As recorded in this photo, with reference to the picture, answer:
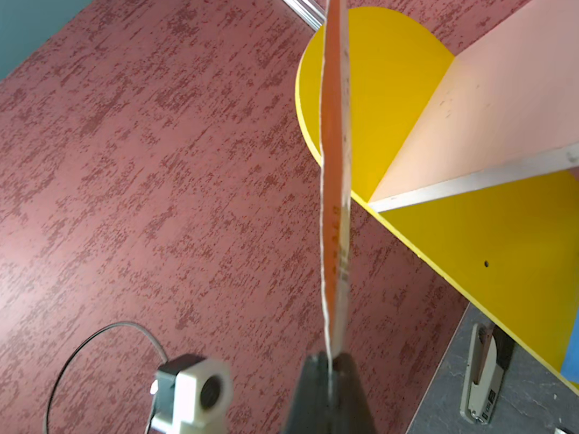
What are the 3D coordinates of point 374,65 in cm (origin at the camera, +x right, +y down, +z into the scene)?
(8.7, -14.4, 34.6)

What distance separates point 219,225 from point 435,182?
0.54 m

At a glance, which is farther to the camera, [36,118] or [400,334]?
[400,334]

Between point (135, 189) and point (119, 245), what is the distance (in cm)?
9.4

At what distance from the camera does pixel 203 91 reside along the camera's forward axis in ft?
2.34

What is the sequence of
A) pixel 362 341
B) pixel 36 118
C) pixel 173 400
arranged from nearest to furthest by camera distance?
pixel 173 400 → pixel 36 118 → pixel 362 341

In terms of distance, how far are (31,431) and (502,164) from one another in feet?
2.54

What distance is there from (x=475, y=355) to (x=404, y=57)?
501mm

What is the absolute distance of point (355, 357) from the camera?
2.505 ft

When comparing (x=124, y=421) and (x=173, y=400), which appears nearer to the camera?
(x=173, y=400)

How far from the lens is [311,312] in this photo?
0.75 metres

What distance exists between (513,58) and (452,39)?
411 millimetres

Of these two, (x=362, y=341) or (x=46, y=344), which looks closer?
(x=46, y=344)

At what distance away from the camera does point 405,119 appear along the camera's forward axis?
0.35 m

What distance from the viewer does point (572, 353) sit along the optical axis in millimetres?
366

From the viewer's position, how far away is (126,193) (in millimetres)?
685

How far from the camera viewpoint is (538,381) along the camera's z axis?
1.752 feet

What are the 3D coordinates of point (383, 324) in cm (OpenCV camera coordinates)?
(20.3, 20.7, 77.8)

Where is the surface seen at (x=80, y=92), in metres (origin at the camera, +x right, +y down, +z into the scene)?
(-0.371, -0.212, 0.671)

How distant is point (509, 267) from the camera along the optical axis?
0.36 metres

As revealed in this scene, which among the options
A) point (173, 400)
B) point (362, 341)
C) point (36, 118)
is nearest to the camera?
point (173, 400)

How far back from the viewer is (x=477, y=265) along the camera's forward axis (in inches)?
13.94

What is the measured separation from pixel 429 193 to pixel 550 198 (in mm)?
252
